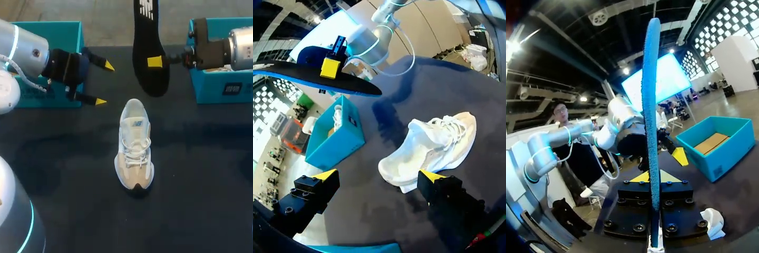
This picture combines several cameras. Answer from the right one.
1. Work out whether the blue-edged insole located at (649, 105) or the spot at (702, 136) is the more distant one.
Probably the spot at (702, 136).
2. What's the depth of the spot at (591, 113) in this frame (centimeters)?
Depth: 722.6 cm.
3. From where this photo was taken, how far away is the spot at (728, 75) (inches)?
145.2 in, roughly.
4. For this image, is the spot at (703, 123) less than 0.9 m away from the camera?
Yep.
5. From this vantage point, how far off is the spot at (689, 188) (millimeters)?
Roughly 64 mm.
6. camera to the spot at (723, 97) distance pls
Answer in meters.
It's roughly 4.195 m from the lens.
